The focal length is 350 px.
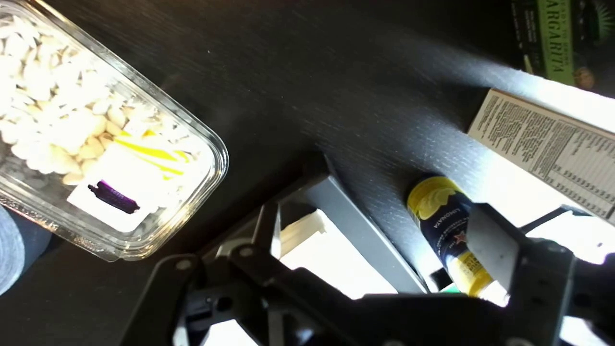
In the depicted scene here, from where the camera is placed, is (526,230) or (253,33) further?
(526,230)

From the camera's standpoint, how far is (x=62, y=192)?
28.3 cm

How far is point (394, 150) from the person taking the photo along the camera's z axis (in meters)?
0.35

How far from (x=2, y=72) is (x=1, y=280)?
19.5cm

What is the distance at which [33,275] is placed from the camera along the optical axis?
375 millimetres

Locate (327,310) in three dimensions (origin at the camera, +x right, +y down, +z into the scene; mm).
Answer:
(4, 31, 82)

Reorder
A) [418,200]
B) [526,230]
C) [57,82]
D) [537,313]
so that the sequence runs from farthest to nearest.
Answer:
[526,230], [418,200], [57,82], [537,313]

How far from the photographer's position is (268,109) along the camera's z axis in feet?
1.05

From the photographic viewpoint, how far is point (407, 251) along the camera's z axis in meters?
0.41

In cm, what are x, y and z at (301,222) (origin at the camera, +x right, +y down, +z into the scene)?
(-0.8, 4.4, 32.8)

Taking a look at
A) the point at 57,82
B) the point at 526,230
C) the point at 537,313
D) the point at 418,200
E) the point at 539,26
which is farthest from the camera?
the point at 526,230

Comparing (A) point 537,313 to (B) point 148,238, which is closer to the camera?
(A) point 537,313

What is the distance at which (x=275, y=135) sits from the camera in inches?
13.01

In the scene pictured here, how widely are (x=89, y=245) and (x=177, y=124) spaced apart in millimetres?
122

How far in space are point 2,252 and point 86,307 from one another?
0.427ft

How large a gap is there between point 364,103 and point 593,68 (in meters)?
0.16

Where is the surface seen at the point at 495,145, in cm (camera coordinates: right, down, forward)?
(15.9, -2.6, 30.3)

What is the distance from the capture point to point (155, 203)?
0.910 ft

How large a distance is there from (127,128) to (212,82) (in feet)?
0.29

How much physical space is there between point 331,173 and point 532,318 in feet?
0.77

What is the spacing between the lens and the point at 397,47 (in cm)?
30.5

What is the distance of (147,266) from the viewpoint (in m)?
0.38
